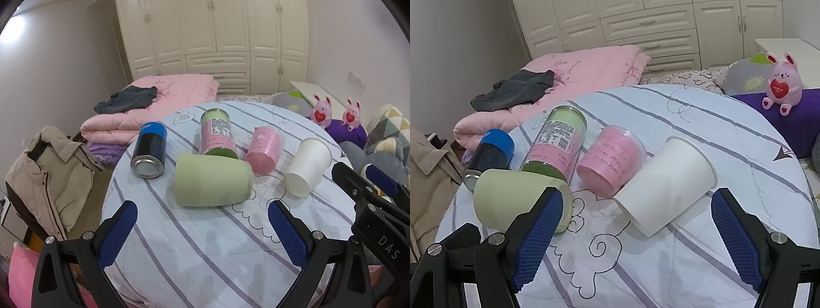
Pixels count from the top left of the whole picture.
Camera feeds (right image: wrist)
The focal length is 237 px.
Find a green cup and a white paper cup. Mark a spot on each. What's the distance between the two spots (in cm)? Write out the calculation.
Green cup: pixel (510, 202), depth ≈ 21.3 cm
White paper cup: pixel (667, 191), depth ≈ 20.5 cm
Gap in the image plane ≈ 16.0 cm
Depth gap = 21.3 - 20.5 = 0.8 cm
Distance = sqrt(gap in the image plane^2 + depth gap^2) = sqrt(16.0^2 + 0.8^2) = 16.0 cm
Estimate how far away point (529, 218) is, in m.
0.085
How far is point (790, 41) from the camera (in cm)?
131.8
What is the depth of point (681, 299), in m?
0.155
